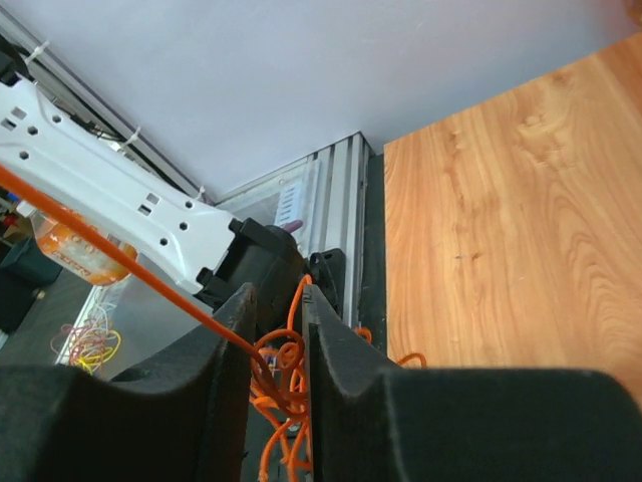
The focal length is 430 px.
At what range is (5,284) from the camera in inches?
127.86

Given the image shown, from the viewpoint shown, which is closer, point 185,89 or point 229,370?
point 229,370

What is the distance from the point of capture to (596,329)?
12.04 inches

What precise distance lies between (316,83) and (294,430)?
41.9cm

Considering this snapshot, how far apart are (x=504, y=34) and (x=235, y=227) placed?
1.276 feet

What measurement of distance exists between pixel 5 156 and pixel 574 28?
1.842 feet

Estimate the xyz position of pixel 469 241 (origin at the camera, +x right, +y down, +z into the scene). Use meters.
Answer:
(0.138, 0.000, 0.408)

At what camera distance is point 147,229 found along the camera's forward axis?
12.23 inches

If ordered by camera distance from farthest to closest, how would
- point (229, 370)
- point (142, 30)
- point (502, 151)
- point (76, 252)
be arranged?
point (76, 252) → point (142, 30) → point (502, 151) → point (229, 370)

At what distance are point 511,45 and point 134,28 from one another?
0.455m

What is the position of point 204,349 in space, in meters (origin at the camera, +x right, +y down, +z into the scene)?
(-0.024, 0.022, 0.086)

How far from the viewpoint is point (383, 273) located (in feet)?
1.480

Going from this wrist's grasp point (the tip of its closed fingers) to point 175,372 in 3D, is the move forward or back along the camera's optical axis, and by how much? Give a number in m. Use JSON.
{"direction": "back", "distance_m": 0.077}

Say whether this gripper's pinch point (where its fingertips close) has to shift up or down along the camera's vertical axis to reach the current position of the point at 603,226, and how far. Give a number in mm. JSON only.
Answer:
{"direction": "up", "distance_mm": 30}

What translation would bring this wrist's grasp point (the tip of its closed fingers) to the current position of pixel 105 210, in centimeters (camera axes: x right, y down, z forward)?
(-14.1, -4.1, 15.2)

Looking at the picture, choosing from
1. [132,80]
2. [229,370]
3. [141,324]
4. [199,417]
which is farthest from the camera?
[141,324]

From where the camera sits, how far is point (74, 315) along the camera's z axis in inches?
108.37

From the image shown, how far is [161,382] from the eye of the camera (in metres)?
0.063

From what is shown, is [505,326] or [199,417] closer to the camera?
[199,417]

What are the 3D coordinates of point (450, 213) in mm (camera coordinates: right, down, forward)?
(130, -28, 440)

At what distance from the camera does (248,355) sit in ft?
0.374

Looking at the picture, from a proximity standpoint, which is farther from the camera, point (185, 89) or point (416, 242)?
point (185, 89)

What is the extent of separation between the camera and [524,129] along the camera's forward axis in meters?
0.453

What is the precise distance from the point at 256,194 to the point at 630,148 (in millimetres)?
472

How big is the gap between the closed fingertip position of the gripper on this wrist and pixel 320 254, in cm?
34.1

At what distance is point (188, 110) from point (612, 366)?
56.9cm

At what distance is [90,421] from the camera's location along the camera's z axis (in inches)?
1.40
